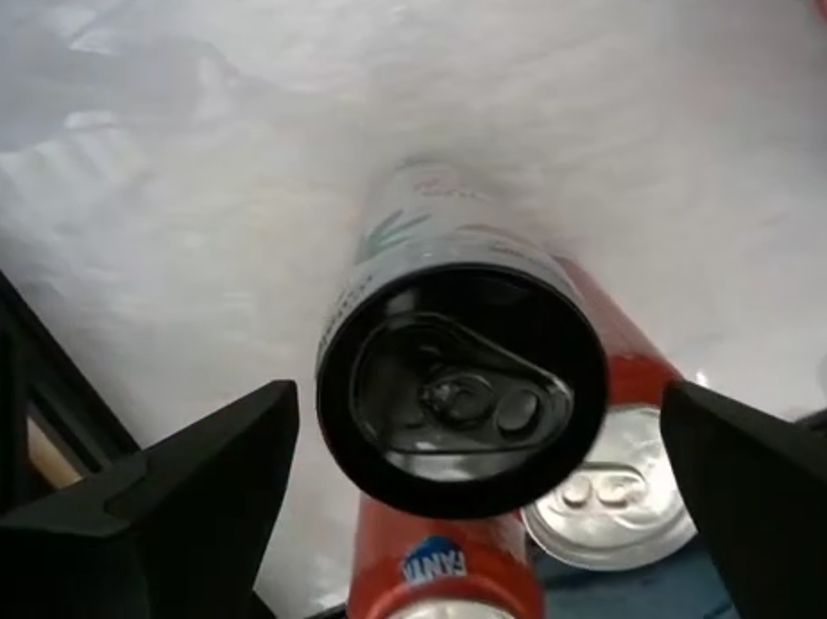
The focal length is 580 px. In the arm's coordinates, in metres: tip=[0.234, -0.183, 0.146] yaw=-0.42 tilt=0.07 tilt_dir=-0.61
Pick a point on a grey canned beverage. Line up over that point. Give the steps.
Grey canned beverage: pixel (462, 369)
Going straight down, the gripper lands at: (475, 403)
Error right in the image ≈ -0.002 m
Error up in the image ≈ 0.008 m
Image right, in the arm's axes = (cos(yaw), sin(yaw)) = (cos(-0.42), sin(-0.42)) = (0.913, -0.408)
Image up, in the arm's axes = (-sin(yaw), cos(yaw)) = (0.408, 0.913)
Move = error right × image right + error up × image up = -0.002 × (0.913, -0.408) + 0.008 × (0.408, 0.913) = (0.001, 0.008) m
New position = tip + move = (0.234, -0.183) + (0.001, 0.008) = (0.235, -0.175) m
Length of the move = √(0.001² + 0.008²) = 0.008 m
Already lined up (within 0.02 m)? 0.008 < 0.02, so yes
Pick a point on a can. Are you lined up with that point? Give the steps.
Can: pixel (439, 568)
Going straight down, the gripper lands at: (475, 403)
Error right in the image ≈ -0.003 m
Error up in the image ≈ -0.082 m
Image right, in the arm's axes = (cos(yaw), sin(yaw)) = (cos(-0.42), sin(-0.42)) = (0.913, -0.408)
Image up, in the arm's axes = (-sin(yaw), cos(yaw)) = (0.408, 0.913)
Move = error right × image right + error up × image up = -0.003 × (0.913, -0.408) + (-0.082) × (0.408, 0.913) = (-0.036, -0.074) m
New position = tip + move = (0.234, -0.183) + (-0.036, -0.074) = (0.198, -0.257) m
Length of the move = √((-0.036)² + (-0.074)²) = 0.082 m
Lined up (within 0.02 m)? 0.082 ≥ 0.02, so no
